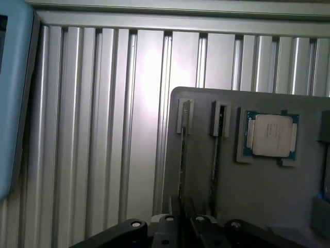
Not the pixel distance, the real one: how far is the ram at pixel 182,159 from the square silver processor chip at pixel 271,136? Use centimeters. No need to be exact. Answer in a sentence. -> Measured in 3D, the distance from the ram at pixel 182,159 to the square silver processor chip at pixel 271,136 is 9 centimeters.
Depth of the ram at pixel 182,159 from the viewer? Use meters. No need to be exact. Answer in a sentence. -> In this image, the depth of the ram at pixel 182,159 is roughly 0.22 meters.
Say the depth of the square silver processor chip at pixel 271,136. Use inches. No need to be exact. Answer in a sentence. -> In camera coordinates, the square silver processor chip at pixel 271,136 has a depth of 8 inches.
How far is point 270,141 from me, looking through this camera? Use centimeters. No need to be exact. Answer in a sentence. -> The estimated depth of point 270,141 from the camera is 20 centimeters.
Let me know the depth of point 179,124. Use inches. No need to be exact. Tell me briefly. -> Point 179,124 appears at a camera distance of 8 inches.
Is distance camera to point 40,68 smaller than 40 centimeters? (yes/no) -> yes
